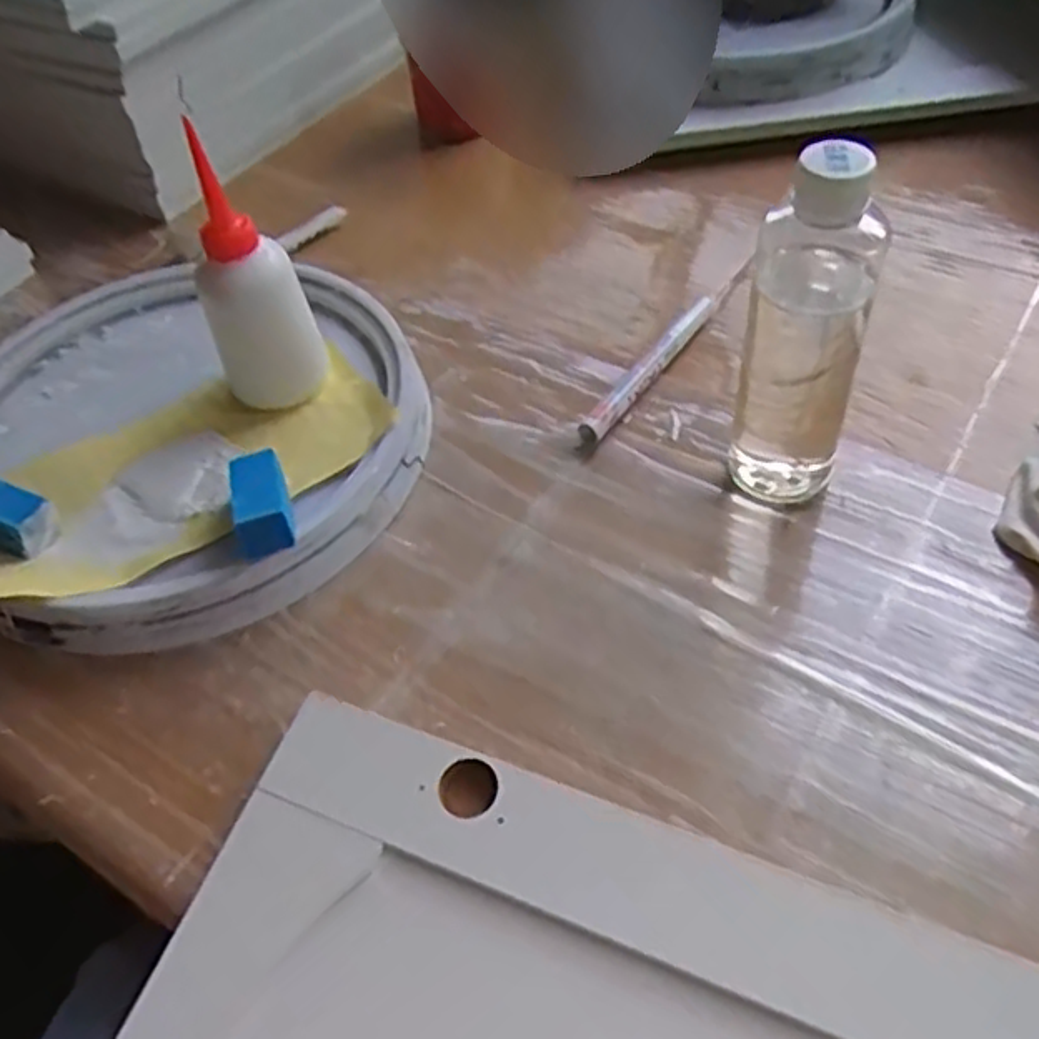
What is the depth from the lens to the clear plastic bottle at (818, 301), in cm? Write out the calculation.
Edges: (849, 139), (757, 500)
Real size parallel to the image plane ≈ 18.2 cm
Apparent size = √((849 - 757)² + (500 - 139)²) = 373 px
Focal length ≈ 940 px
Distance from the camera = focal length · real size / apparent size = 940 · 18.2 / 373 = 45.9 cm
